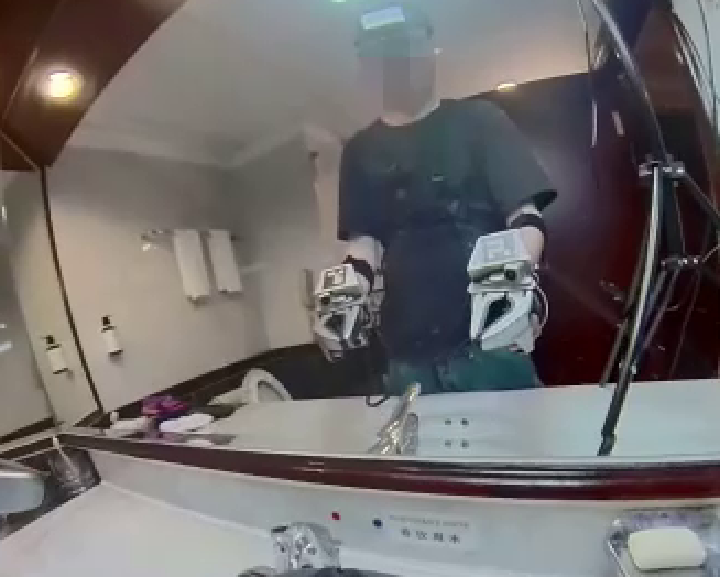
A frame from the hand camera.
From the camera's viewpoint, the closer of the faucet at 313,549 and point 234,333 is the faucet at 313,549.
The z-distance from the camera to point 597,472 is 208 mm.
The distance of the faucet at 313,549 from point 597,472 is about 243 mm.
